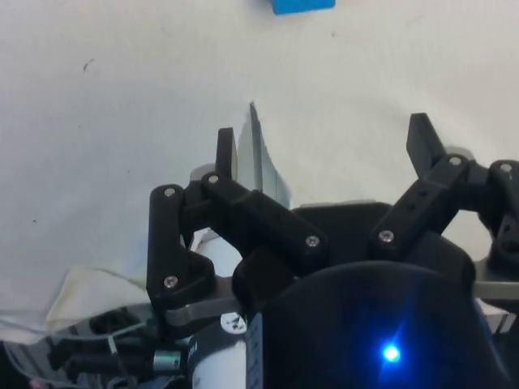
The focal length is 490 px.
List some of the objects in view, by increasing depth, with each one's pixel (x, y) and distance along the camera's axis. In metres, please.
white cloth: [103, 104], 0.480 m
white cloth: [85, 292], 0.649 m

